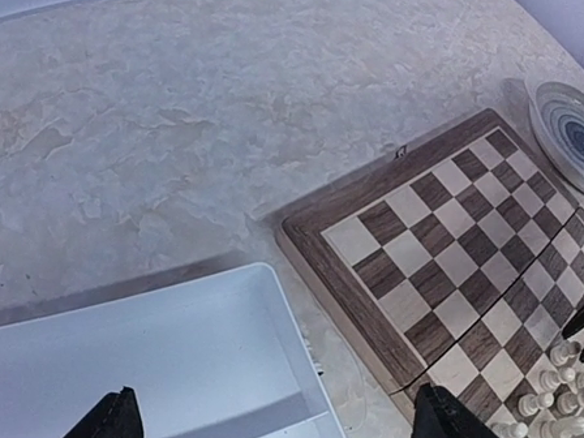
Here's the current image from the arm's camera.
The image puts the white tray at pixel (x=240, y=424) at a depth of twenty-six centimetres.
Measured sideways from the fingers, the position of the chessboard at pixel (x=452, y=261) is fourteen centimetres to the right.
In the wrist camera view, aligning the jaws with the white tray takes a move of two centimetres to the left and sixteen centimetres down.
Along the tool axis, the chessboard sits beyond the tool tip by twenty-one centimetres.
